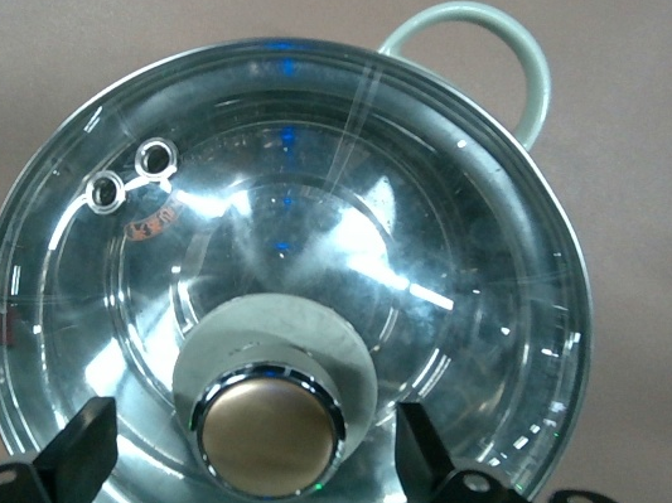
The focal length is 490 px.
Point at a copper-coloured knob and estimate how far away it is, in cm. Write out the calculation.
Pixel: (267, 431)
Edges: (215, 395), (319, 477)
Apparent size = sqrt((319 - 215)^2 + (477 - 395)^2) = 132 px
Actual size ≈ 3.6 cm
Distance = focal length * actual size / apparent size = 490 * 3.6 / 132 = 13.4 cm
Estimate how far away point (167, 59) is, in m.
0.167
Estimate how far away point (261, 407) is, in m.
0.128
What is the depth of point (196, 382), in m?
0.151
